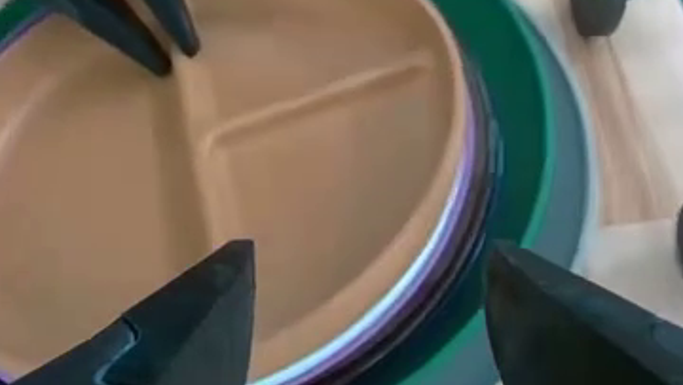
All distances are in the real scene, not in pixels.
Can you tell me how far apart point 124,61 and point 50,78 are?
29mm

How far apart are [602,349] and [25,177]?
21.0cm

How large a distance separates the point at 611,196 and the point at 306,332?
143 mm

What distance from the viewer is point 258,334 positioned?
0.597 ft

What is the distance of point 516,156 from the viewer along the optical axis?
22.0 cm

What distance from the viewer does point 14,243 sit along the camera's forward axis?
20.8 cm

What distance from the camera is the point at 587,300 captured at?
8.1cm

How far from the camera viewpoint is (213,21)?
0.245 m

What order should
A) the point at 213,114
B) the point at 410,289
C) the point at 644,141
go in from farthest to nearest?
the point at 644,141 → the point at 213,114 → the point at 410,289

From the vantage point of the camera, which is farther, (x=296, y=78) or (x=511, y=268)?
(x=296, y=78)

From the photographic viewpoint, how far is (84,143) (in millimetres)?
228

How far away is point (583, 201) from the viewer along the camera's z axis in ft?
0.766

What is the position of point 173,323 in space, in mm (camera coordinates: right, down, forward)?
(-20, 15, 73)

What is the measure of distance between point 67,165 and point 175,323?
0.173m

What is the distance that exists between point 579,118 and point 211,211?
14.4cm

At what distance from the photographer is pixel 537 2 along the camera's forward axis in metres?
0.297

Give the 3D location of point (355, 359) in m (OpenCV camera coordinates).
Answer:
(0.004, 0.048, 0.180)

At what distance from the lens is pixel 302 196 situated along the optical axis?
0.670 feet

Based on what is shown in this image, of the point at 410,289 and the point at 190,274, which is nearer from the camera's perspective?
the point at 190,274

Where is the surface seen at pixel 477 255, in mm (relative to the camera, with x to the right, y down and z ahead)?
(44, 20, 201)

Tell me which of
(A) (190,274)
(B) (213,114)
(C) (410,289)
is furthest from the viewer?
(B) (213,114)

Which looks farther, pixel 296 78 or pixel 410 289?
pixel 296 78
